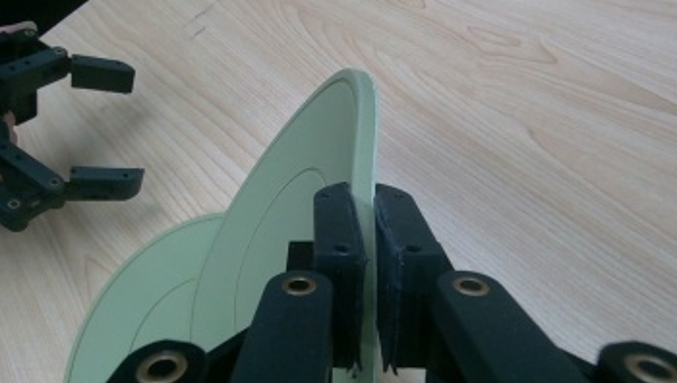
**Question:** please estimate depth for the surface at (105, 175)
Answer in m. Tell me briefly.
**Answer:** The surface at (105, 175) is at a depth of 0.232 metres.

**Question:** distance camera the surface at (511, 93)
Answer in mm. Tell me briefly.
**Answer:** The surface at (511, 93) appears at a camera distance of 247 millimetres.

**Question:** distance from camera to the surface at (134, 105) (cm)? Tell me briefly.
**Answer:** The distance from the camera to the surface at (134, 105) is 32.8 centimetres.

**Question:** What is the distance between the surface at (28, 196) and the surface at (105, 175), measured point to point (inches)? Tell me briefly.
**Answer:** The distance separating the surface at (28, 196) and the surface at (105, 175) is roughly 1.5 inches.

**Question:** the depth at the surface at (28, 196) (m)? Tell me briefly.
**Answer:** Along the camera's viewing axis, the surface at (28, 196) is 0.214 metres out.

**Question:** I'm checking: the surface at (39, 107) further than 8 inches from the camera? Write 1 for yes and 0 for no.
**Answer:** 1

